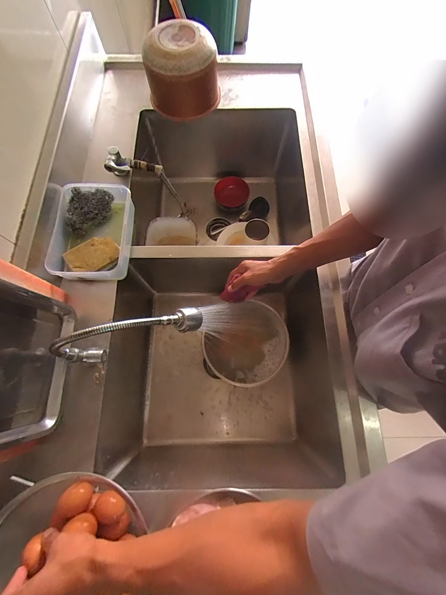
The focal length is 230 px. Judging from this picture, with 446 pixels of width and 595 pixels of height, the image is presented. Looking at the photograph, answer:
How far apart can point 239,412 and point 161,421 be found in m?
0.245

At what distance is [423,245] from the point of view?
24.2 cm

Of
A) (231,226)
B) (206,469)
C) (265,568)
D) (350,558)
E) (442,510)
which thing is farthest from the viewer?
(231,226)

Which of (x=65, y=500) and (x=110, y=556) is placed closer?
(x=110, y=556)

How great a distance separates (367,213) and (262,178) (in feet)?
2.299

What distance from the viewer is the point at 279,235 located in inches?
35.93

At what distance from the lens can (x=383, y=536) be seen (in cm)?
16.7

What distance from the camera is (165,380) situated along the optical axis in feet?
2.490

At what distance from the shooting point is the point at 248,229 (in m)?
0.789

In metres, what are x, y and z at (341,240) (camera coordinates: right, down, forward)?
(0.239, -0.115, 0.472)

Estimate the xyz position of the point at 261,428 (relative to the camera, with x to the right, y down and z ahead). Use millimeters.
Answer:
(122, 410, 737)

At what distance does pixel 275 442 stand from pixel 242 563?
52.5cm

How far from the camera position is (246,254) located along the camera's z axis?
0.603 metres

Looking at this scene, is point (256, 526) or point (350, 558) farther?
point (256, 526)

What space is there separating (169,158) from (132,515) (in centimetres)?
117.1

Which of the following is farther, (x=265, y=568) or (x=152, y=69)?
(x=152, y=69)

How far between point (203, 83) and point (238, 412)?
3.297ft

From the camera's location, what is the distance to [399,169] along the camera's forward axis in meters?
0.400

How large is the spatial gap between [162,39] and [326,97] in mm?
518

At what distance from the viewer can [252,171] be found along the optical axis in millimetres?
1028

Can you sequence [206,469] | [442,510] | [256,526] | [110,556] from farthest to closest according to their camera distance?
1. [206,469]
2. [110,556]
3. [256,526]
4. [442,510]

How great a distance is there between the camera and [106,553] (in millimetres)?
299

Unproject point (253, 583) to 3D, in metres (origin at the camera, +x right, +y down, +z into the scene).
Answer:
(0.030, 0.274, 0.225)
